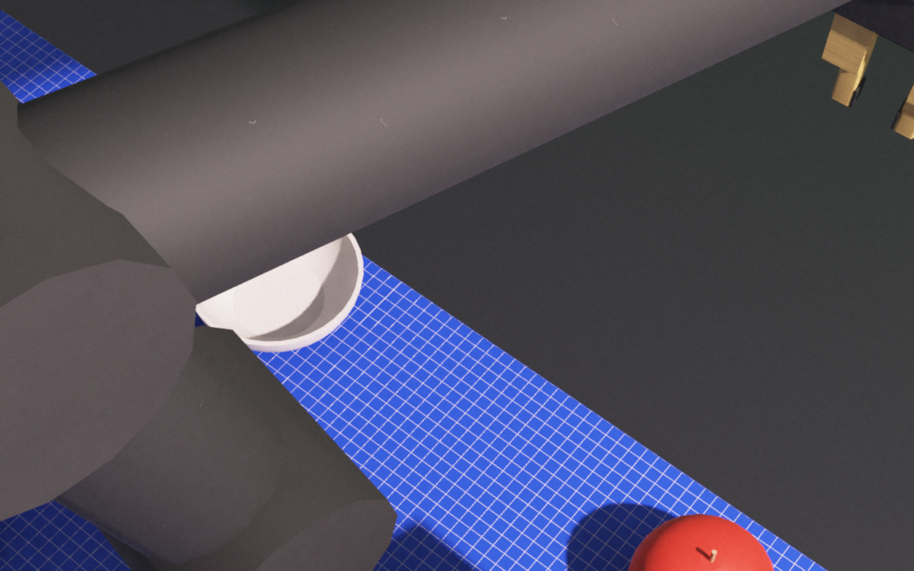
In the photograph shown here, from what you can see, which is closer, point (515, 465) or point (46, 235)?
point (46, 235)

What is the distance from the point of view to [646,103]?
1.901 metres

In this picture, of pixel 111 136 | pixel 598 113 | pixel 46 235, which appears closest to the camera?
pixel 46 235

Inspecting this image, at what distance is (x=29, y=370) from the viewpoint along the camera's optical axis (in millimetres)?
448

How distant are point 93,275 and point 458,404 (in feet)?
1.745

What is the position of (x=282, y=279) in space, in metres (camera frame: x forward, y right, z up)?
(1.000, -0.110, 0.004)

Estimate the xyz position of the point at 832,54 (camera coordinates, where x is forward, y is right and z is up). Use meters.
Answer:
(0.920, 0.217, 0.133)

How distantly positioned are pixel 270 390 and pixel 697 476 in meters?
0.981

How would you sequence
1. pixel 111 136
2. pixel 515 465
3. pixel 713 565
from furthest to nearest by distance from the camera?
1. pixel 515 465
2. pixel 713 565
3. pixel 111 136

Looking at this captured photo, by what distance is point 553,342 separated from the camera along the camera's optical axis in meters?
1.710

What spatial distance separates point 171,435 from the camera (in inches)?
22.34

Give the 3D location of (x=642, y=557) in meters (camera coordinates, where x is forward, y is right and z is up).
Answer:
(0.840, 0.098, -0.144)

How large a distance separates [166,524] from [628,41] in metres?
0.253

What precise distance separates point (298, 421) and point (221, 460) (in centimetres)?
9.4

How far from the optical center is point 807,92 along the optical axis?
1915mm

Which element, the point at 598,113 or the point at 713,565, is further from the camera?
the point at 713,565

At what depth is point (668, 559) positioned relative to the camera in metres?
0.827

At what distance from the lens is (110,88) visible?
493 millimetres

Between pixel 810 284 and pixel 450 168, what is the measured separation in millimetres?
1277

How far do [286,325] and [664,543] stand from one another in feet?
0.925

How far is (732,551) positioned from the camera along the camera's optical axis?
2.712 ft

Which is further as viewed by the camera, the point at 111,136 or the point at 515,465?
the point at 515,465

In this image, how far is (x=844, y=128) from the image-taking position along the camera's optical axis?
6.181 ft
